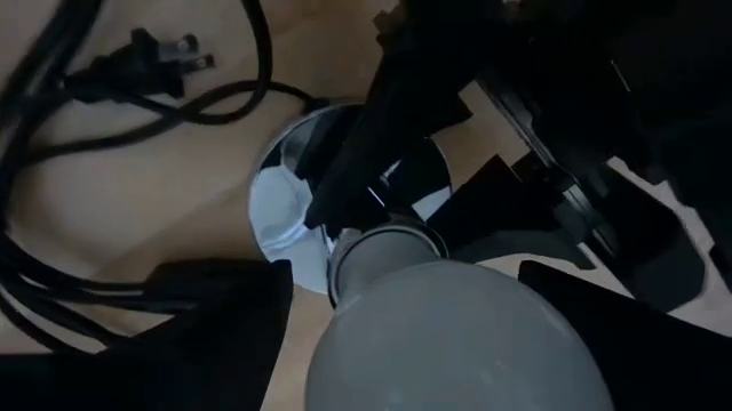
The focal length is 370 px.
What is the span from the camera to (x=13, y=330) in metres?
0.17

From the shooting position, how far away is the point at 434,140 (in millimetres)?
189

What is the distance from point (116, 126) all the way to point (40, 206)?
49 millimetres

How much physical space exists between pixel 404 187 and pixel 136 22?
0.424 ft

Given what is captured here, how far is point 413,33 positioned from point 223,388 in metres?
0.08

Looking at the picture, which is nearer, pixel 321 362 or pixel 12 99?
pixel 321 362

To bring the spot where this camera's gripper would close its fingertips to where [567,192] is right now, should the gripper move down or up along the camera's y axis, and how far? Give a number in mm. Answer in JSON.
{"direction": "up", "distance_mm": 24}

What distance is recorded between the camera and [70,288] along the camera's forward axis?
15.8cm

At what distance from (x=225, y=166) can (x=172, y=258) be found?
0.179 feet

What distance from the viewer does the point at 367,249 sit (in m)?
0.11

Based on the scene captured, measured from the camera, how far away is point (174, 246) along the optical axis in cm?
17.8

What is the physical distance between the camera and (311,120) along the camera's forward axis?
164mm

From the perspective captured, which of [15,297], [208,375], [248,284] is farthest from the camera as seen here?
[15,297]

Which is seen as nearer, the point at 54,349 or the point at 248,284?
the point at 248,284

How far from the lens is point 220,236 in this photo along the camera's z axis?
18.2cm

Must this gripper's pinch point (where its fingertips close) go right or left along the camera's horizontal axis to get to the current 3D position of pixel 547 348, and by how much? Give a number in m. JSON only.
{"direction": "right", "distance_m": 0.020}

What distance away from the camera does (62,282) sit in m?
0.16

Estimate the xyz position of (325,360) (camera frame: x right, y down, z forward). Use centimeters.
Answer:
(-0.8, 3.0, 7.2)

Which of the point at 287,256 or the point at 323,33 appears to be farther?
the point at 287,256

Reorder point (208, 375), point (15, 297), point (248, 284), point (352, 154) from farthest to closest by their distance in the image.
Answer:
point (15, 297)
point (352, 154)
point (248, 284)
point (208, 375)

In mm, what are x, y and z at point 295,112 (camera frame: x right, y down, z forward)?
(-33, -43, 168)

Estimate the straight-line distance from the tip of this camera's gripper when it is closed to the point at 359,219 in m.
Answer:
0.03

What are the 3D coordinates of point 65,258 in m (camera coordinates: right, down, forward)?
(-0.139, 0.023, 0.168)

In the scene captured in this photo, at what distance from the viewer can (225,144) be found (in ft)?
0.54

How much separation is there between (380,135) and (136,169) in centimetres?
11.6

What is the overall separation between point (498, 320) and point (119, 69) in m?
0.15

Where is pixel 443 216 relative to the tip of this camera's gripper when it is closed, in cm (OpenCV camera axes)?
(2.1, -1.5, 4.7)
